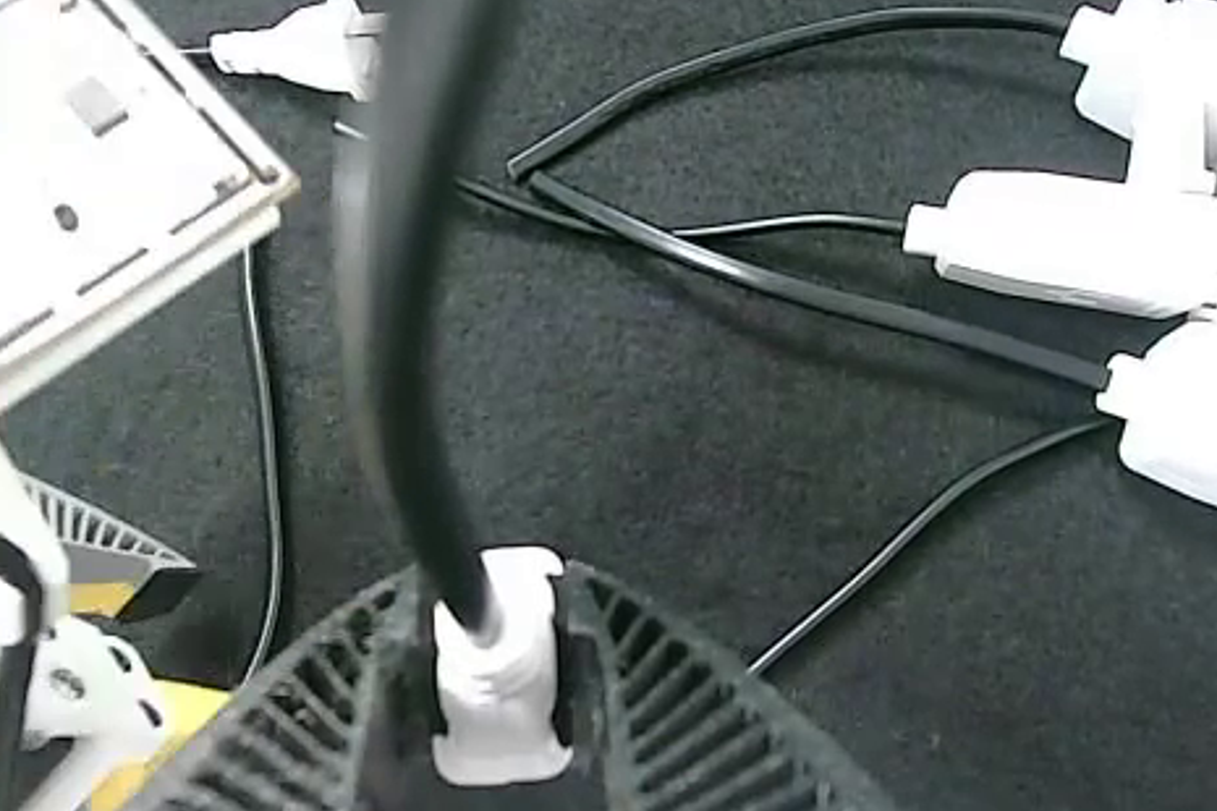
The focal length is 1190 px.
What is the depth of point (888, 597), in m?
0.227
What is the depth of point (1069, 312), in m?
0.244
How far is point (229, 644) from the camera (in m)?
0.234
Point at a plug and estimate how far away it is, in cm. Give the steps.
Pixel: (498, 681)
Edges: (436, 668), (556, 665)
Size in the image = sqrt((556 - 436)^2 + (668 - 665)^2) = 120 px
Physical size ≈ 1.3 cm
Depth = focal length * physical size / size in the image = 1190 * 1.3 / 120 = 12.9 cm
